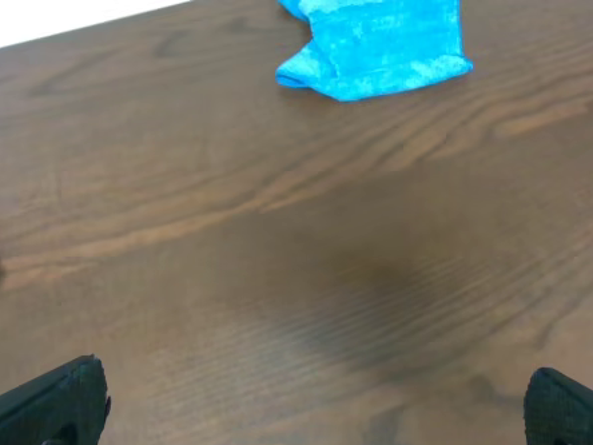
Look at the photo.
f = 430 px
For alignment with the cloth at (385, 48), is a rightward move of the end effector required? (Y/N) Y
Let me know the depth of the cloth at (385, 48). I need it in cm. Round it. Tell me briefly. 44cm from the camera.
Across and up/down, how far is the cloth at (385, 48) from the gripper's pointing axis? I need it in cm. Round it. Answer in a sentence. Move 7cm right and 6cm up.
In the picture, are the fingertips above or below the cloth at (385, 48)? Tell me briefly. In the picture, the fingertips are below the cloth at (385, 48).
